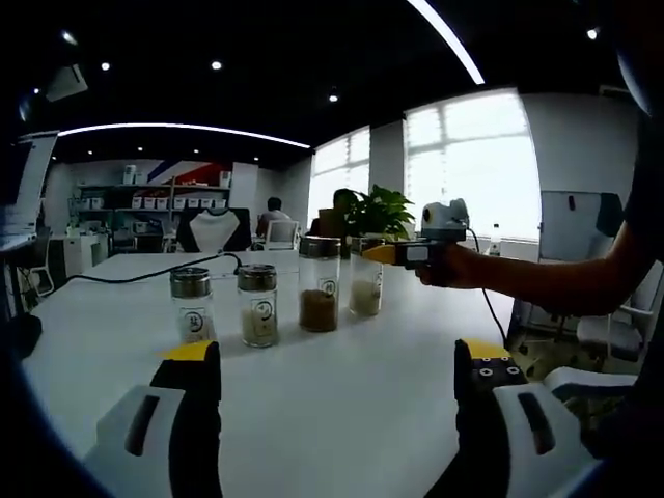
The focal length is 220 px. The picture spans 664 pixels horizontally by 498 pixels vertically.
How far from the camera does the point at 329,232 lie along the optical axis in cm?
117.5

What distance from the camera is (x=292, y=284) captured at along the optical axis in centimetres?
51.0

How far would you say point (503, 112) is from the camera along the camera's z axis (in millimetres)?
1576

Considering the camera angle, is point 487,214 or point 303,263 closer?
point 303,263

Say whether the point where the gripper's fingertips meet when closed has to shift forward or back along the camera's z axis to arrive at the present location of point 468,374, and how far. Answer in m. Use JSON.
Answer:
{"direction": "back", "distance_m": 0.053}

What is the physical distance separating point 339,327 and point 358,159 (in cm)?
353.1

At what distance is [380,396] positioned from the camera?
0.148 m

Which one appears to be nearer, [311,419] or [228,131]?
[311,419]

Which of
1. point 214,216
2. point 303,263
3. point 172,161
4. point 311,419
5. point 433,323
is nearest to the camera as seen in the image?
point 311,419

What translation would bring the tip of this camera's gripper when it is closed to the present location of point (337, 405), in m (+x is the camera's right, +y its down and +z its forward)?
(0.001, 0.072, 0.014)

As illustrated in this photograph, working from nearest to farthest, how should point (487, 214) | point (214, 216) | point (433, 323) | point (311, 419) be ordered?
point (311, 419)
point (433, 323)
point (214, 216)
point (487, 214)

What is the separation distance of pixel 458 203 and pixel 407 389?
28.3cm

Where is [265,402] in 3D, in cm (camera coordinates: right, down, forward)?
(-5.8, 12.0, 13.2)

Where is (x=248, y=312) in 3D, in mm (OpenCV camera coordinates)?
(-97, 69, 211)

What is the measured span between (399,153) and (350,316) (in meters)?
2.896

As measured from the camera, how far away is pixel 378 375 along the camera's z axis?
0.590 ft

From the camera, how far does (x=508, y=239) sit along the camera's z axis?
1759mm

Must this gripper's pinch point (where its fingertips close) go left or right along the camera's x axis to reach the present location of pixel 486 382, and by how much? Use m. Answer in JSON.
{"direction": "right", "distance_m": 0.062}

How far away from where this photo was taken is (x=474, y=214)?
2057 mm

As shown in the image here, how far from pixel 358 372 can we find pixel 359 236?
893 mm

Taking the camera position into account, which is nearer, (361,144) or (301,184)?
(361,144)

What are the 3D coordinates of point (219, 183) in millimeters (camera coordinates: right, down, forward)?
(-2801, -1524, 4395)

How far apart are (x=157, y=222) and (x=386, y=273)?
502.4cm

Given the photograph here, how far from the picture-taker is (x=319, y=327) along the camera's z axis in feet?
0.886

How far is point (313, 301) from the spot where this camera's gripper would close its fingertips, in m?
0.147

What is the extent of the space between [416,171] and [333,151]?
193.3 centimetres

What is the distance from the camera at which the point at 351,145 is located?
3.550 m
